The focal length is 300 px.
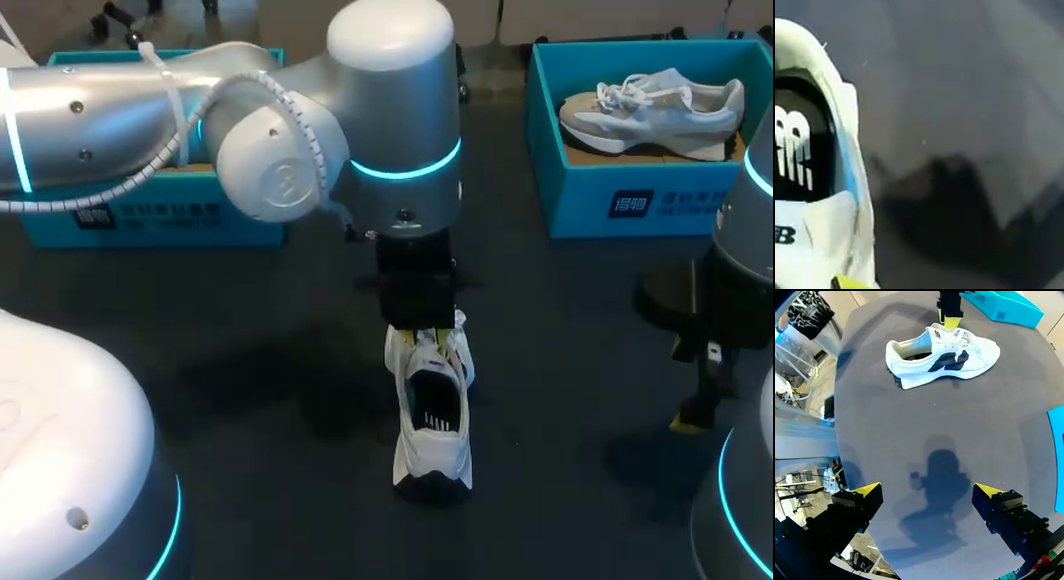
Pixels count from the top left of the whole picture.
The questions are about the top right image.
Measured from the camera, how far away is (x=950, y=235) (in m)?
0.250

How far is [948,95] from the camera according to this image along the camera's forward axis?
267 mm

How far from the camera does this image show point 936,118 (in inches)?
10.24

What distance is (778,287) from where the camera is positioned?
10.8cm

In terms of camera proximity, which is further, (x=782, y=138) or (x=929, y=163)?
(x=929, y=163)

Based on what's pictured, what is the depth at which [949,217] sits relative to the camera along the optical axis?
252 mm

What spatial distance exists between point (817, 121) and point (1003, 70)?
197 mm

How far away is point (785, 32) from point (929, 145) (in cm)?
16.0

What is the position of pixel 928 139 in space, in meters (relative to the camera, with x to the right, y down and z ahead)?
(0.008, -0.004, 0.255)

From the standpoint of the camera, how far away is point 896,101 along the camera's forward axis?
252 mm

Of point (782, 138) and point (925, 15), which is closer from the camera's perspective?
point (782, 138)

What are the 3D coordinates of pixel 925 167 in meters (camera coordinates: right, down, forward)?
(0.006, 0.019, 0.251)

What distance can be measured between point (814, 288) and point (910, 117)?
0.168 metres

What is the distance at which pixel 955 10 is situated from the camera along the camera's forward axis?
28.6 cm

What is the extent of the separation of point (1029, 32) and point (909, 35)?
154 mm

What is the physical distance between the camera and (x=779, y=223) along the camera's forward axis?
4.31 inches

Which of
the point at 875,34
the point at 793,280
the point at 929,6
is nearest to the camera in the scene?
the point at 793,280
